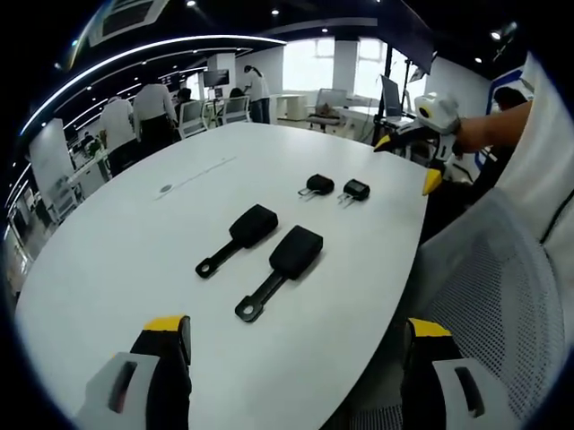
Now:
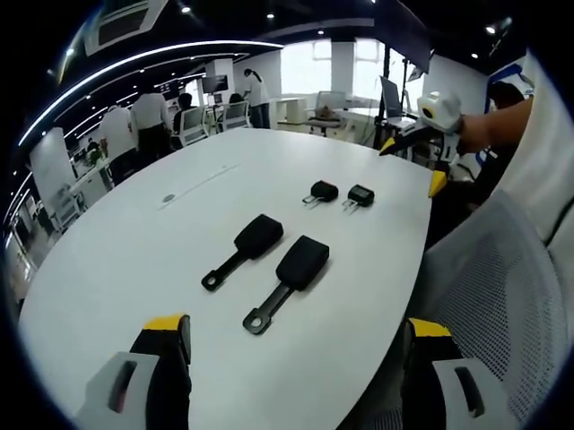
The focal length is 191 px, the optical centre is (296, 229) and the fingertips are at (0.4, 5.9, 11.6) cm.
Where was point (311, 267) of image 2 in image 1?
[304, 257]
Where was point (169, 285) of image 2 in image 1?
[163, 273]
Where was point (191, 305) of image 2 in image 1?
[185, 295]
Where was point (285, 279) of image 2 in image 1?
[278, 268]
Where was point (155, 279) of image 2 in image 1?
[150, 267]
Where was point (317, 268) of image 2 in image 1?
[311, 258]
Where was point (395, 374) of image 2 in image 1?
[387, 370]
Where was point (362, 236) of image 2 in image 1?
[356, 229]
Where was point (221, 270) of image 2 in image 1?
[215, 257]
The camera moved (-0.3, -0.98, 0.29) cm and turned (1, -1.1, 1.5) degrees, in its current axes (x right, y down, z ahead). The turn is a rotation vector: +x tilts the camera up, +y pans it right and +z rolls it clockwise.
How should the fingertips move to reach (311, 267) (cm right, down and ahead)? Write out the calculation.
In image 1: (304, 257)
Lens distortion: small
With the camera's turn undone = (304, 257) rotated by (-1, 1.1, -1.5) degrees = (308, 260)
Parallax in y = 260 - 267 = -7 px, too small to triangulate
Estimated depth ≈ 24.5 cm
Right of the camera = (x - centre x) × depth / focal length = (311 - 296) × 24.5 / 191 = 1.9 cm
Down from the camera = (y - centre y) × depth / focal length = (267 - 229) × 24.5 / 191 = 4.9 cm
Offset = (right, down, depth) - fingertips = (1.9, 4.9, 24.5) - (0.4, 5.9, 11.6) = (1.5, -1.0, 12.9) cm
Would closing now pinch that exact spot? no
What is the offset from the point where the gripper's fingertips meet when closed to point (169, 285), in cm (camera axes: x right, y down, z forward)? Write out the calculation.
In image 1: (163, 273)
Lens distortion: too large to triangulate
Estimated depth ≈ 23.9 cm
Right of the camera ≈ -19.8 cm
Down from the camera ≈ 8.6 cm
Offset = (right, down, depth) - fingertips = (-19.8, 8.6, 23.9) - (0.4, 5.9, 11.6) = (-20.2, 2.7, 12.3) cm
Would closing now pinch that exact spot? no
